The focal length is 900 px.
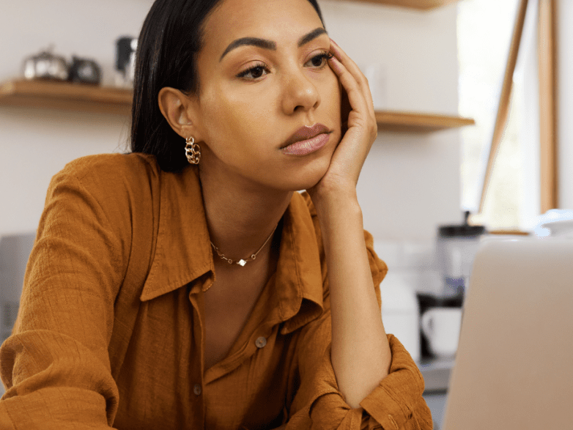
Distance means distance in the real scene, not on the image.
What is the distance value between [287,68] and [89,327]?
0.43 m

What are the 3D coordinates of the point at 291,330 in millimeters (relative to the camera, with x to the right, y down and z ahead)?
(8, 166, 1285)

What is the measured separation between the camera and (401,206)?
10.7 ft

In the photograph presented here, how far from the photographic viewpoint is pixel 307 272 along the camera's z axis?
1.28 m

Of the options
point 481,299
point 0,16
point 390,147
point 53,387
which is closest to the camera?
point 481,299

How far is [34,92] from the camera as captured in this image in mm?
2372

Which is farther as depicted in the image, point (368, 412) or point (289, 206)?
point (289, 206)

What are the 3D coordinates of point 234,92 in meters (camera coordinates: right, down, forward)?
(-0.07, -0.16, 1.20)

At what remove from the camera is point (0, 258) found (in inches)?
96.8

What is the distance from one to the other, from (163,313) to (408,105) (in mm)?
2255

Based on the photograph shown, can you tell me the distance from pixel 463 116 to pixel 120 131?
139cm

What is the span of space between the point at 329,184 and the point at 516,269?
2.21 ft

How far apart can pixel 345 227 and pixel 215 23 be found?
1.08 ft

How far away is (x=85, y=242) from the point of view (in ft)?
3.66

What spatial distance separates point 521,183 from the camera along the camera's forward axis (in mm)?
4005

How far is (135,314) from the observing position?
123cm

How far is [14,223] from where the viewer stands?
2532 mm

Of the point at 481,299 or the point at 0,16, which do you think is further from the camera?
the point at 0,16

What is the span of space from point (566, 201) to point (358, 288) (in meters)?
2.94

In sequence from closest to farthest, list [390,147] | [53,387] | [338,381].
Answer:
[53,387], [338,381], [390,147]

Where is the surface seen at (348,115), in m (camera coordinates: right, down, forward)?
(0.09, -0.15, 1.35)

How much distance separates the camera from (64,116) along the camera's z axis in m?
2.64

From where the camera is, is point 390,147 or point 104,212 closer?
point 104,212
